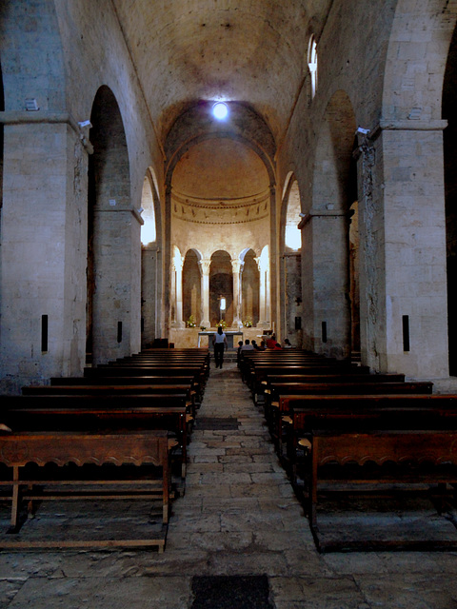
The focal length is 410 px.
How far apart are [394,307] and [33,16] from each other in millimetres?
7127

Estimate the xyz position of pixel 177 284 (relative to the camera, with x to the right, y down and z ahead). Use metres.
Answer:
(-2.87, -1.15, 22.92)

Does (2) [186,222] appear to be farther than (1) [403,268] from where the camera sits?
Yes

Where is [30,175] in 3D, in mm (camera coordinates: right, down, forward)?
(-3138, -2049, 6457)

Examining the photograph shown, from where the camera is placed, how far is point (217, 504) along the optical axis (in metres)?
3.65

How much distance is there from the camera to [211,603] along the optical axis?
7.67 feet

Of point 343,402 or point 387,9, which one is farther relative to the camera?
point 387,9

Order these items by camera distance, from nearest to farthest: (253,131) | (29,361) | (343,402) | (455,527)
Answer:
(455,527) < (343,402) < (29,361) < (253,131)

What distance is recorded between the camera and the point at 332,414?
3773mm

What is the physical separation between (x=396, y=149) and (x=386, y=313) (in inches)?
105

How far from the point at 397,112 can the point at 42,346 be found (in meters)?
6.82

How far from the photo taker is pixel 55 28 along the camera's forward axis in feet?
20.4

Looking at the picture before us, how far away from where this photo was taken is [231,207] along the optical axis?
23062 mm

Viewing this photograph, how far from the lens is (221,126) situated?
18.9 meters

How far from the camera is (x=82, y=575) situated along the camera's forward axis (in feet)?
8.60

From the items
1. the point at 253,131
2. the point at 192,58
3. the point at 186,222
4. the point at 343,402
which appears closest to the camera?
the point at 343,402

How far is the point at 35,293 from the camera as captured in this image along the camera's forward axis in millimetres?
6367

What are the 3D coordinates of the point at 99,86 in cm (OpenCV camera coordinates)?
(-263, -446, 830)

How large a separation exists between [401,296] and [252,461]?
3.68 m

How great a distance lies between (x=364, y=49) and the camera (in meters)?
7.47

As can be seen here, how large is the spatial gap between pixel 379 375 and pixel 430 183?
3.26 metres

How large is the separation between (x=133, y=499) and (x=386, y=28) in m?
7.56

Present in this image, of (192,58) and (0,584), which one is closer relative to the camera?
(0,584)
